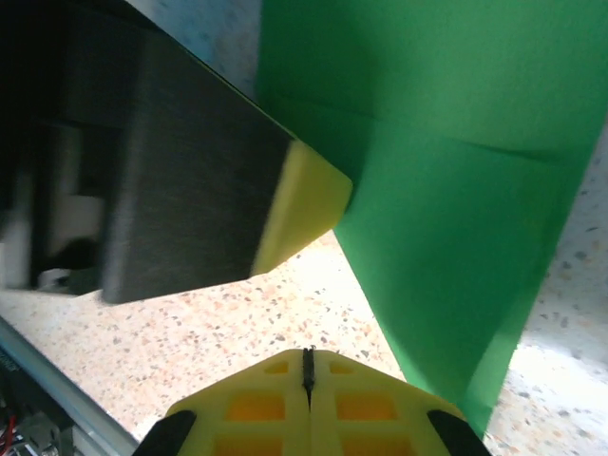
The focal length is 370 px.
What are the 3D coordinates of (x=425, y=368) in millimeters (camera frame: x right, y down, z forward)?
(39, 44, 120)

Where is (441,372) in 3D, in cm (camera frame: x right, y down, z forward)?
(4.3, 4.5, 11.7)

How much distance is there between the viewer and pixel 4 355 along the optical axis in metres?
0.333

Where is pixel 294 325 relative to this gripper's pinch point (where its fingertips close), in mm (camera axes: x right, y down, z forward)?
(-6, 2, 53)

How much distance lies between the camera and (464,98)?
0.096 m

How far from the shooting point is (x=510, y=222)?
3.81 inches

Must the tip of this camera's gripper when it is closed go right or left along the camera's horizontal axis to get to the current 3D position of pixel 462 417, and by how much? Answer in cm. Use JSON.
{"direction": "right", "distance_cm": 2.5}

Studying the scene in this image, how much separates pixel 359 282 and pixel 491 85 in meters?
0.069

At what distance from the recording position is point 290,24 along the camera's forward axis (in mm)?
115

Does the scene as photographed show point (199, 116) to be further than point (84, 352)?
No

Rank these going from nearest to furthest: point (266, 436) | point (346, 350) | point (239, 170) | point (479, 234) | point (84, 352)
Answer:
1. point (266, 436)
2. point (239, 170)
3. point (479, 234)
4. point (346, 350)
5. point (84, 352)

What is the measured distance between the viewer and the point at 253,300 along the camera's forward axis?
154 millimetres

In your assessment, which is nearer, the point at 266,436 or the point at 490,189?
the point at 266,436

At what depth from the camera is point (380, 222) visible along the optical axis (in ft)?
0.379

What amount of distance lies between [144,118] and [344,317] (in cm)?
9.3

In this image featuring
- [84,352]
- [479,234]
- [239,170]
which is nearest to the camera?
[239,170]

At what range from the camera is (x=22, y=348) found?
31.2 centimetres

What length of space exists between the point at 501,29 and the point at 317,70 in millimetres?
51

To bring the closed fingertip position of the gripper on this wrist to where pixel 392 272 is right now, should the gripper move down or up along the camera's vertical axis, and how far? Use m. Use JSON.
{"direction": "up", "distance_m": 0.022}

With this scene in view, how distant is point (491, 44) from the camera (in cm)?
9.0

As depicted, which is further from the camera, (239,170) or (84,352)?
(84,352)

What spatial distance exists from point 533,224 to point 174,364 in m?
0.179

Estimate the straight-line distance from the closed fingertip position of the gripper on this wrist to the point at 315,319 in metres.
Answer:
0.046

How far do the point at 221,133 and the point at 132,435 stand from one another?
25.3 cm

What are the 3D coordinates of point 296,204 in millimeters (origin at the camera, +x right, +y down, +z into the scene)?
(-2, -6, 89)

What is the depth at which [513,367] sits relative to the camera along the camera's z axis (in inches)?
4.16
